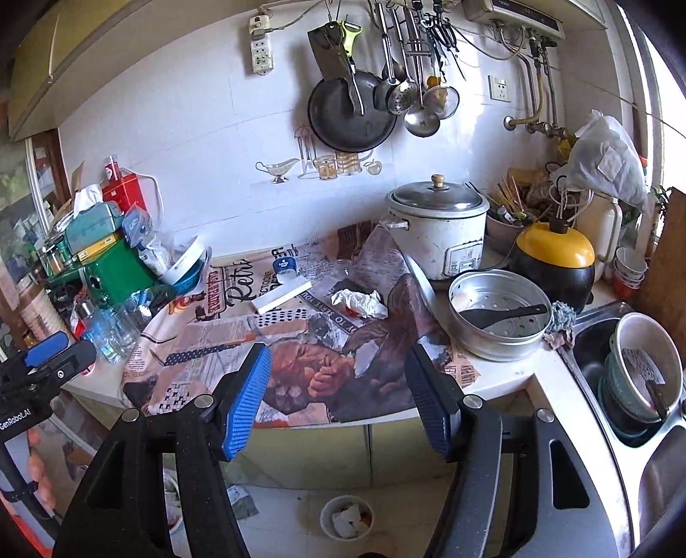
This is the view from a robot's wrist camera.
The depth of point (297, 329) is 57.0 cm.
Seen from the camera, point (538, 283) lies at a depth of 47.5 cm.
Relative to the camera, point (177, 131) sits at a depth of 62.3 cm.
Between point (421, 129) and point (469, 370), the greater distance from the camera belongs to point (421, 129).
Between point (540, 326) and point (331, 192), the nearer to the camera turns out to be point (540, 326).
